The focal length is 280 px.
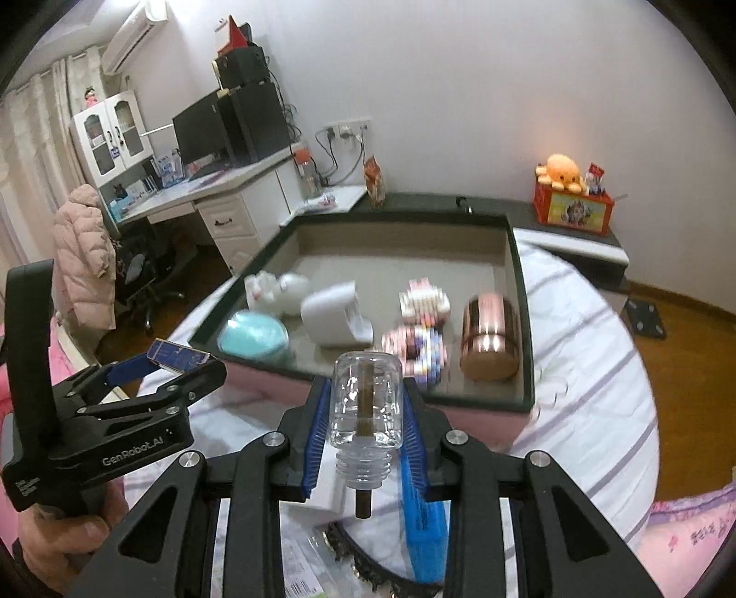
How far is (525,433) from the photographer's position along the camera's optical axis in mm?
169

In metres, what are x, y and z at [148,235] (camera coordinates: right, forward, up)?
(-1.441, 1.464, 0.541)

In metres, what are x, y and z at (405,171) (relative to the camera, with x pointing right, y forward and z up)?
(0.198, 1.185, 0.668)

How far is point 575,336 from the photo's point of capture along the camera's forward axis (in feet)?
0.693

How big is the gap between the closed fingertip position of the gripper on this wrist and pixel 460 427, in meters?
0.080

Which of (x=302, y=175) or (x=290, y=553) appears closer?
(x=290, y=553)

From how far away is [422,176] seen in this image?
1174 millimetres

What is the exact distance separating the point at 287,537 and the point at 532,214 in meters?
1.255

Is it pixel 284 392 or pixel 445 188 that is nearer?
pixel 284 392

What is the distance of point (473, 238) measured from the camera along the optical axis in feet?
1.010

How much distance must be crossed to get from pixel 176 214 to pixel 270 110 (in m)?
0.675

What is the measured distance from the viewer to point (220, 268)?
6.390 feet

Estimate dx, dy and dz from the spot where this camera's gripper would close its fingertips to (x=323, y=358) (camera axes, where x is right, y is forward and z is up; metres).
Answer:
(-0.036, 0.125, -0.002)

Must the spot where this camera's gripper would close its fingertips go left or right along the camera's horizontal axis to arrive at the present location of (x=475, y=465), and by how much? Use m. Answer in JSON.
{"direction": "right", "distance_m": 0.028}

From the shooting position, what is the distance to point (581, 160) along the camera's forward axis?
79.7 cm

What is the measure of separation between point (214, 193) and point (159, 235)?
3.206ft

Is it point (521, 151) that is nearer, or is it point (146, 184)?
point (521, 151)

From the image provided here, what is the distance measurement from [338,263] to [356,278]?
0.043 metres

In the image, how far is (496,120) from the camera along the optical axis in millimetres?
860

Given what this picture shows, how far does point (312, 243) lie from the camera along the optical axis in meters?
0.386

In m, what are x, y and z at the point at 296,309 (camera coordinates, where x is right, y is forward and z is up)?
(-0.064, 0.274, 0.006)

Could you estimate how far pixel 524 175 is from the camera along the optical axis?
97.5cm

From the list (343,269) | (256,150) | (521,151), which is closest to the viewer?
(343,269)

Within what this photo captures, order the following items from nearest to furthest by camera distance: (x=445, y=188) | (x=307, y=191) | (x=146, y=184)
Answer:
(x=445, y=188) < (x=307, y=191) < (x=146, y=184)

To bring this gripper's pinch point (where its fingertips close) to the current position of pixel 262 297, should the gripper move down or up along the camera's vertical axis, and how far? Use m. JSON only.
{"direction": "up", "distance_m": 0.054}

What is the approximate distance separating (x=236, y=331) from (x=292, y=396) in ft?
0.283

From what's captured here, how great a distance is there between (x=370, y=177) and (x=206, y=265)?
160.6 cm
